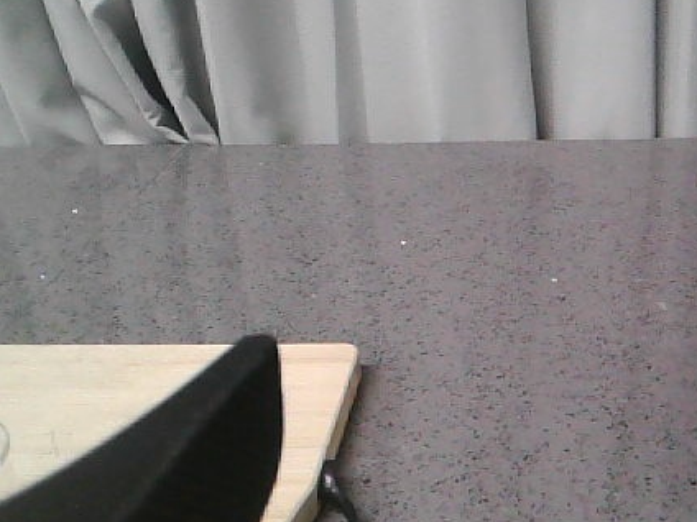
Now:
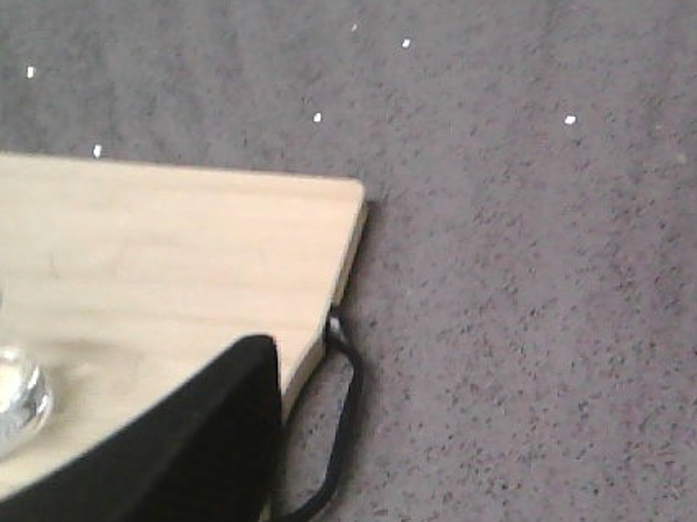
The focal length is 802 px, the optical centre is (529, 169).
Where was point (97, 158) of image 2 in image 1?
[103, 344]
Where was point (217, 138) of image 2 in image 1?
[218, 321]
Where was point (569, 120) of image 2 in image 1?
[553, 280]
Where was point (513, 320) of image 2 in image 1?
[507, 466]
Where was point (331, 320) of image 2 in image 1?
[325, 476]
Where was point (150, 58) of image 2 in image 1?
[157, 256]
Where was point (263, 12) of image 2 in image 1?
[264, 210]
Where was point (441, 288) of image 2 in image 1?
[434, 440]
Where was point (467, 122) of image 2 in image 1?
[456, 288]
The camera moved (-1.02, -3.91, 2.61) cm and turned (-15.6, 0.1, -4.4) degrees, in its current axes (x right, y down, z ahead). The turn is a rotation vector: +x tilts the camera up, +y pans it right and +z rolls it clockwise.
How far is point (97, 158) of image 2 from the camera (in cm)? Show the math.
Same point in image 1: (103, 344)
Lens distortion: small
Without the rotation = (103, 344) rotated by (15.6, -0.1, 4.4) degrees = (104, 91)
Disparity in y = 91 - 158 = -67 px
Pixels from centre = 91 - 169 = -78 px
Depth = (focal length * move down - pixels from centre * move ahead) / disparity = (802 * (-3.91) - (-78) * 2.61) / (-67) = (-3135.82 - (-203.58)) / (-67) = -2932.24 / (-67) = 43.8 cm
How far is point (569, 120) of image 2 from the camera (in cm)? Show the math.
Same point in image 1: (553, 280)
Lens distortion: small
Without the rotation = (553, 280) rotated by (15.6, -0.1, 4.4) degrees = (551, 62)
Disparity in y = 62 - 120 = -58 px
Pixels from centre = 62 - 169 = -107 px
Depth = (focal length * move down - pixels from centre * move ahead) / disparity = (802 * (-3.91) - (-107) * 2.61) / (-58) = (-3135.82 - (-279.27)) / (-58) = -2856.55 / (-58) = 49.3 cm
